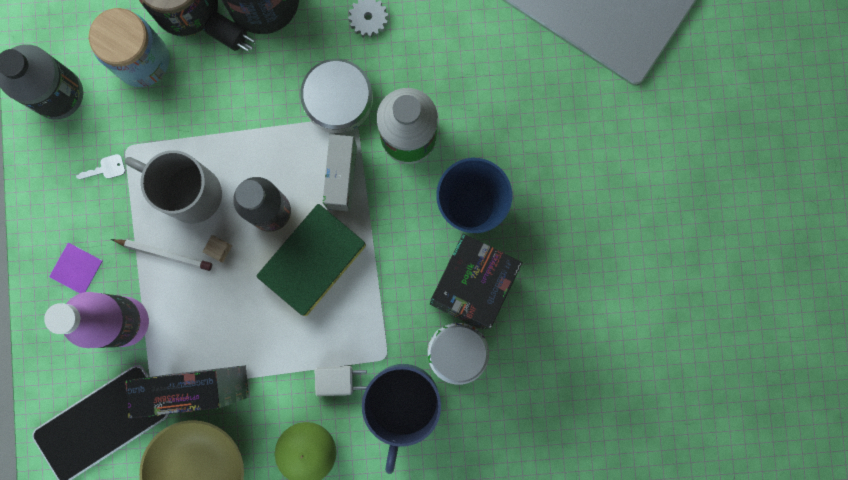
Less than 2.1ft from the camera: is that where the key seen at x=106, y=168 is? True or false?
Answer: False.
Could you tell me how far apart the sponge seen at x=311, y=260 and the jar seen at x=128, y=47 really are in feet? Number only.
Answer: 1.0
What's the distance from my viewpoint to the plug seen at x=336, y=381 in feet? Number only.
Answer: 4.2
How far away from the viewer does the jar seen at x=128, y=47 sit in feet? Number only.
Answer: 4.0
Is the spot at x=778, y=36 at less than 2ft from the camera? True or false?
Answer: False.
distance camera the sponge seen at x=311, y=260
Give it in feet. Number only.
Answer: 4.2
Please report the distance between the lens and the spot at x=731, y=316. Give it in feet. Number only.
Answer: 4.3
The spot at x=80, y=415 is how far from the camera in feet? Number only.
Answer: 4.2
